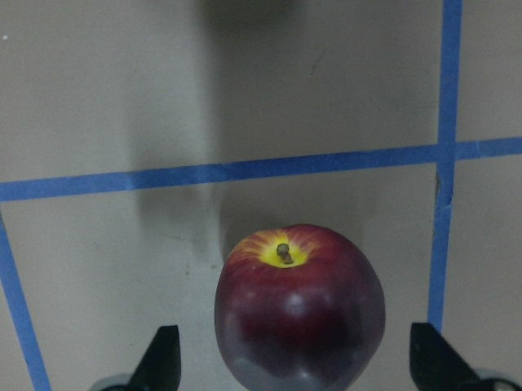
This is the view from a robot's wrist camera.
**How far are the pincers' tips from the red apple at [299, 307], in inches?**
0.5 in

